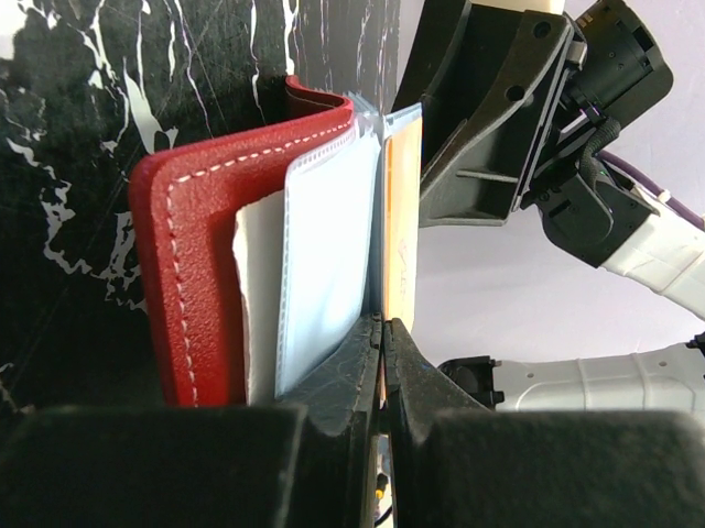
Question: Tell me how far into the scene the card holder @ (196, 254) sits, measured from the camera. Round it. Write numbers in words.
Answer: Seven centimetres

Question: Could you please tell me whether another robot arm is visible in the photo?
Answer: Yes, on the right.

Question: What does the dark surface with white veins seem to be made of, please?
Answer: It seems to be made of black marble or a marble-patterned material.

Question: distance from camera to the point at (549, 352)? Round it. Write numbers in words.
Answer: Seventy-seven centimetres

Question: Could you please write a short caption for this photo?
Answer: Robot gripper at an open booklet-style holder

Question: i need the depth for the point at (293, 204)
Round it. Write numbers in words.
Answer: Nine centimetres

